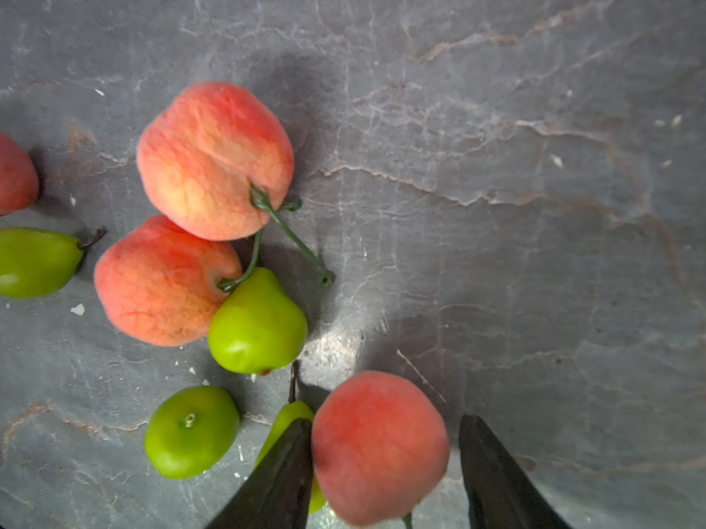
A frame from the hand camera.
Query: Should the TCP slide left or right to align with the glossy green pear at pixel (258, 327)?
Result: left
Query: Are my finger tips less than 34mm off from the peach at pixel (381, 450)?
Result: yes
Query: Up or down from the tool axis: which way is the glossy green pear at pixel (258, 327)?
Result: up
